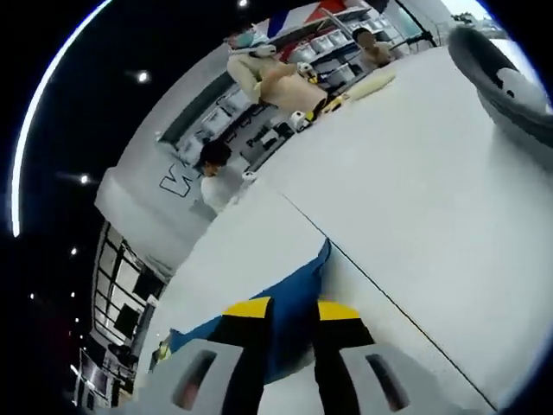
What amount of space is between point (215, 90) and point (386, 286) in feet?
8.465

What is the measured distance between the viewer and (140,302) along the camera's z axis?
3.038 meters

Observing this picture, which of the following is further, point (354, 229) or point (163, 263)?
point (163, 263)

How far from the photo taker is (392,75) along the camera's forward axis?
1.264ft

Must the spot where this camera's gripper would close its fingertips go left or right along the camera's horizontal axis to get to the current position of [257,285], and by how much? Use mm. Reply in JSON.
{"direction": "left", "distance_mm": 47}

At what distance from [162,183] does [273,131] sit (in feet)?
5.869

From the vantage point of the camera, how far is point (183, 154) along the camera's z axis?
69.74 inches

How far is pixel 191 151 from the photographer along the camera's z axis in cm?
178.9

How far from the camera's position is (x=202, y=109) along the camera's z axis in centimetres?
199.7

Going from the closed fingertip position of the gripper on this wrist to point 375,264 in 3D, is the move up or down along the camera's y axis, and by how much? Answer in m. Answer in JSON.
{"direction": "up", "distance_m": 0.021}

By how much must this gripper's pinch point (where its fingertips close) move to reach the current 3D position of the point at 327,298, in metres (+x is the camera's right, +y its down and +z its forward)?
(0.020, 0.008, 0.001)

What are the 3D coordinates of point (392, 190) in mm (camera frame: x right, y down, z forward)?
(97, -24, 147)

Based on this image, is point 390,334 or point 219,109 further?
point 219,109

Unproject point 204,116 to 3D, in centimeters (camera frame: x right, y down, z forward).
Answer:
(-117.2, -142.6, 212.7)

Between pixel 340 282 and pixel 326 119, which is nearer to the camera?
pixel 340 282

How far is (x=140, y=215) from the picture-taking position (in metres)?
2.059

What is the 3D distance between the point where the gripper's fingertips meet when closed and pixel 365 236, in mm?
67

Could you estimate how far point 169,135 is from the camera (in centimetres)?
173.3

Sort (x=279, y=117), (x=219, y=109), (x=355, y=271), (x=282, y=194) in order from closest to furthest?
(x=355, y=271) → (x=282, y=194) → (x=219, y=109) → (x=279, y=117)

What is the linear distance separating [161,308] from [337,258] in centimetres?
100.5

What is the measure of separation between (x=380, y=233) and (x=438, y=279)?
6.3cm

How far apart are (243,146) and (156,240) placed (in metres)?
1.891

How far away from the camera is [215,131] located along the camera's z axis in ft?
5.801

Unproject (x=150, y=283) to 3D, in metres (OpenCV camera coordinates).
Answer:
(-2.420, 1.185, 2.433)

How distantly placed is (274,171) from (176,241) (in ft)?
7.901

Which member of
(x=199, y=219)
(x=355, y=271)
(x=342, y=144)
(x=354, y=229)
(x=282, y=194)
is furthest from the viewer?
(x=199, y=219)

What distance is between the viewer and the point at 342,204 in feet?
0.639
